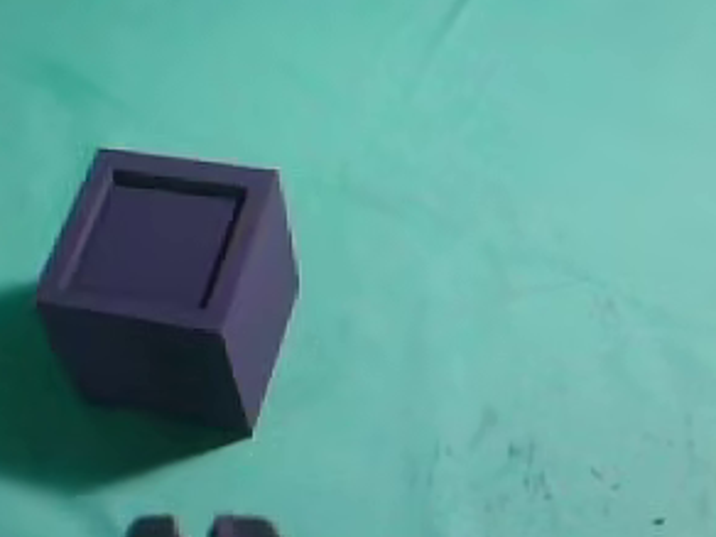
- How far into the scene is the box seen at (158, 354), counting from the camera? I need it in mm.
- 472 mm.
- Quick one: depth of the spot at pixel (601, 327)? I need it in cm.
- 53.3 cm.
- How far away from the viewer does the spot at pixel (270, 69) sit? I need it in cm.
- 64.4 cm.
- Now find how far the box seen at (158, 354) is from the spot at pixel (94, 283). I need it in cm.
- 3.8 cm.
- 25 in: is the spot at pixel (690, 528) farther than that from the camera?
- No.
